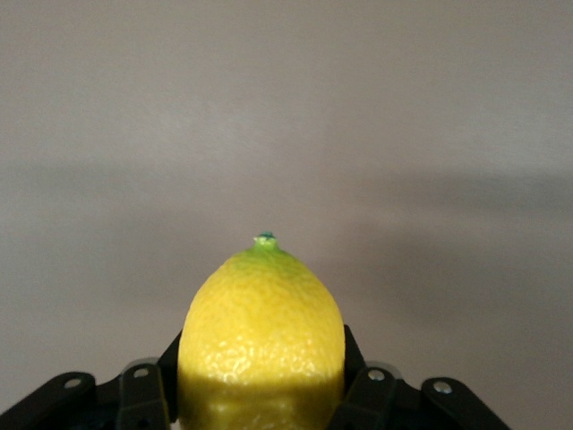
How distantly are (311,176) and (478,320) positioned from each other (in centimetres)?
19.3

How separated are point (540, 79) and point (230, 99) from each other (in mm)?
247

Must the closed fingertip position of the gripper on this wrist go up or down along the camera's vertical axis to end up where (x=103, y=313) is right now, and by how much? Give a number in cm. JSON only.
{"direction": "down", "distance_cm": 3.3}

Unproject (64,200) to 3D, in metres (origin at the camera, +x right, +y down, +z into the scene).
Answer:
(-0.219, -0.018, 0.335)

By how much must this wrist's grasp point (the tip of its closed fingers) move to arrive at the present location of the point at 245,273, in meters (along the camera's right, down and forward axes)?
(-0.005, -0.043, -0.043)

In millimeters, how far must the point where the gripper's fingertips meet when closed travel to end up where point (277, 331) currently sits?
64

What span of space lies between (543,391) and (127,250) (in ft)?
1.319

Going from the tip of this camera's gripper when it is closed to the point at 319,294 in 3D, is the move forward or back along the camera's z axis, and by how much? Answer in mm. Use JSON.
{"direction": "back", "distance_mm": 39}

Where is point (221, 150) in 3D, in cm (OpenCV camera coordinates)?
(-6.0, -6.0, 30.7)

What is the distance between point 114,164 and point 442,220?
300 mm

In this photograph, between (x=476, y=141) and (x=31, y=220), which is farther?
(x=31, y=220)

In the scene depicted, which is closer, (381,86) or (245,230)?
(381,86)

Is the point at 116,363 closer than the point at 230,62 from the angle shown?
No

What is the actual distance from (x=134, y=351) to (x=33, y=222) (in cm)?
16.4

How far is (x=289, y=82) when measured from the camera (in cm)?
29.1

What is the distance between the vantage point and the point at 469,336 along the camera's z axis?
0.305 meters

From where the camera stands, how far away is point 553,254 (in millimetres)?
286

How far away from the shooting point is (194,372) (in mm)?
108

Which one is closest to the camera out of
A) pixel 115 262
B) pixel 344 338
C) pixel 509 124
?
pixel 344 338

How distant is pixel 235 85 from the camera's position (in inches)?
11.69

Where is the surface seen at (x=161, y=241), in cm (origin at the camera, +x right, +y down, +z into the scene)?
(-12.1, 2.1, 32.9)

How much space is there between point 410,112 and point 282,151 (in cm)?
11.0

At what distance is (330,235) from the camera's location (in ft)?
1.007

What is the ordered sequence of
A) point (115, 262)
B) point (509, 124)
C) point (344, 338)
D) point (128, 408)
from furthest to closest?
point (115, 262)
point (509, 124)
point (344, 338)
point (128, 408)

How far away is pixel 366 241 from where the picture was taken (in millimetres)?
304

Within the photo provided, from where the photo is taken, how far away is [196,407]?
0.344 feet

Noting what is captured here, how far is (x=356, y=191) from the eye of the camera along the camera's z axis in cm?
29.8
